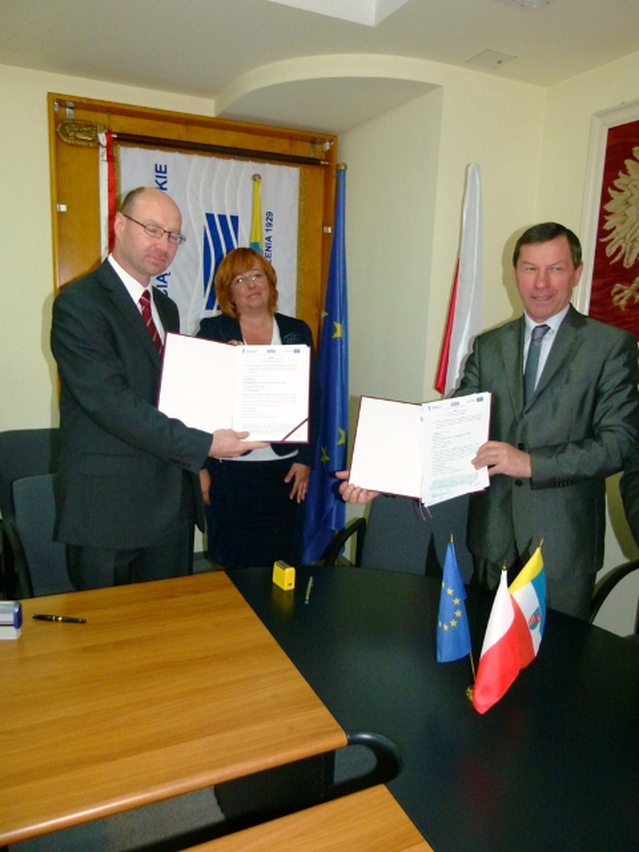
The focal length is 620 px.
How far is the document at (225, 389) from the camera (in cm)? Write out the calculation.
Edges: (160, 383), (310, 396)
True span ≈ 39.2 cm
Span in the image = √((310 - 160)² + (396 - 383)²) = 151 px
Distance from the camera = focal length × true span / span in the image = 620 × 39.2 / 151 = 161.0 cm
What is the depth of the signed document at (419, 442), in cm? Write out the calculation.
Edges: (349, 470), (487, 470)
True span ≈ 34.4 cm
Span in the image = 487 - 349 = 138 px
Distance from the camera = focal length × true span / span in the image = 620 × 34.4 / 138 = 154.6 cm
